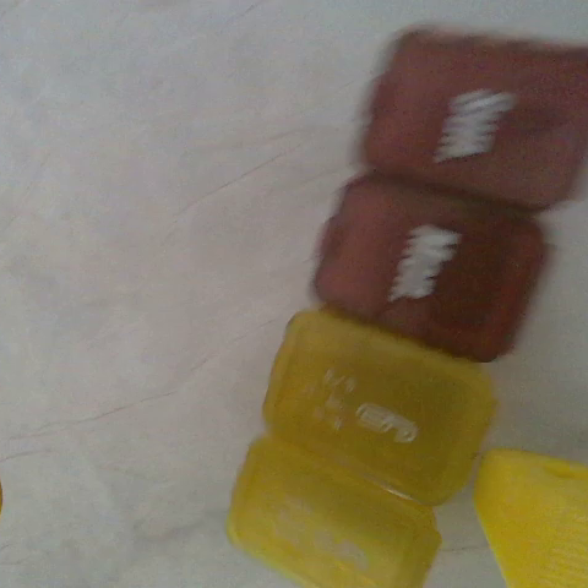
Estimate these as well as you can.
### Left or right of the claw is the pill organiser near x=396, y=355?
right

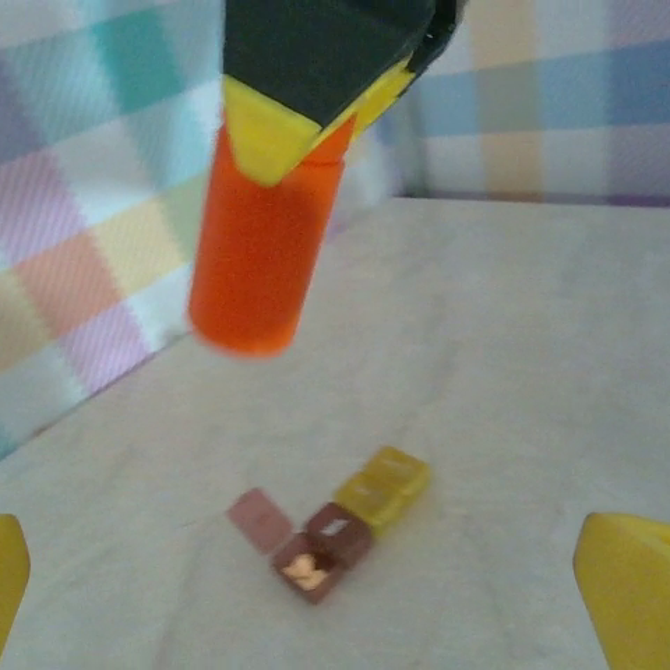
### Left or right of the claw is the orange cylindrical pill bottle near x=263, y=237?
left

